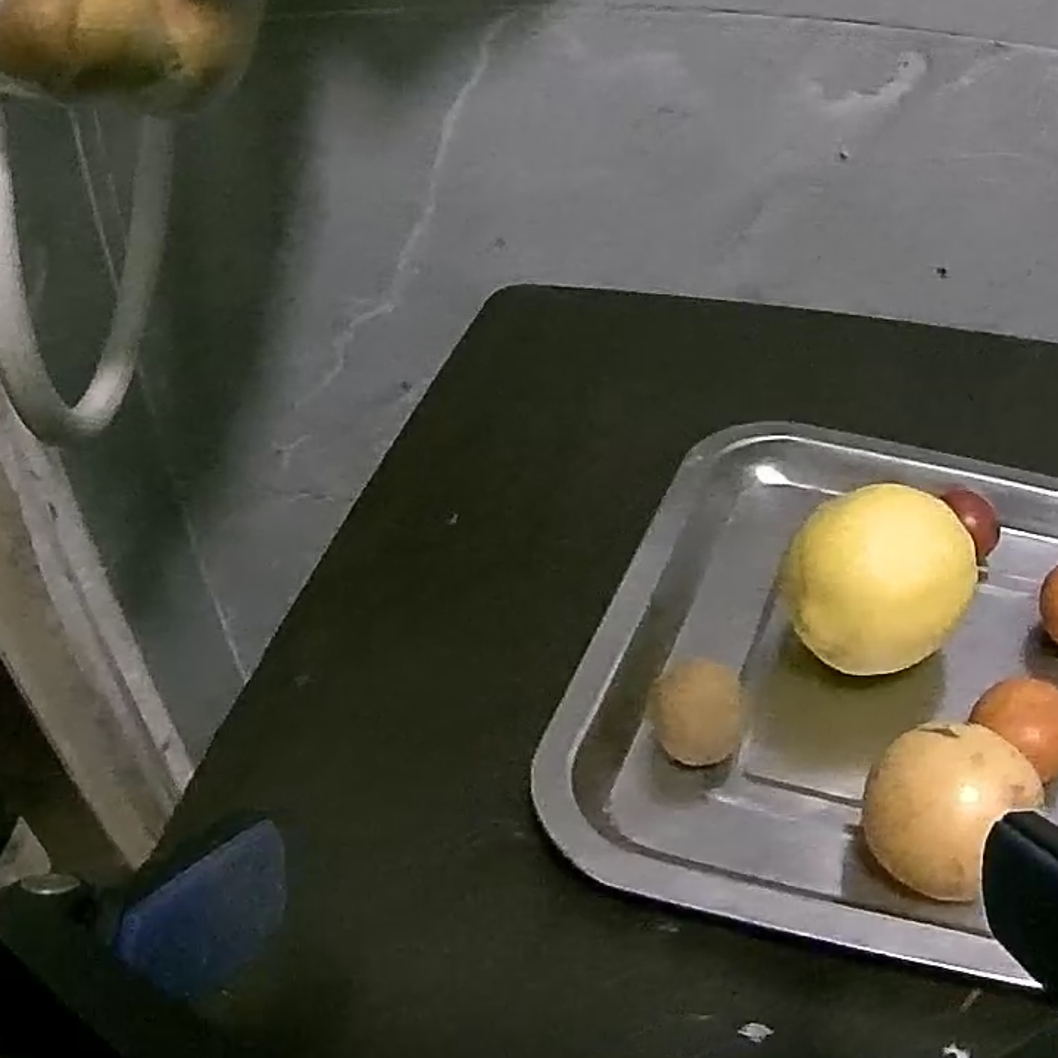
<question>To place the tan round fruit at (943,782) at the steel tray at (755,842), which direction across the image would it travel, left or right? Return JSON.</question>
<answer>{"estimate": "left"}</answer>
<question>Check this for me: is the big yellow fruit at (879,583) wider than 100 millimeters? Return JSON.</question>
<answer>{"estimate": false}</answer>
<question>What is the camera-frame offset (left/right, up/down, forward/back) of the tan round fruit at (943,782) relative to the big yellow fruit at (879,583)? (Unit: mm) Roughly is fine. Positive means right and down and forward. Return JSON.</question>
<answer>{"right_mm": 8, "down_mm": 47, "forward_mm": -40}</answer>
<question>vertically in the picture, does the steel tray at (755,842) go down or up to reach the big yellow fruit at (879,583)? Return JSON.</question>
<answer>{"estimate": "up"}</answer>
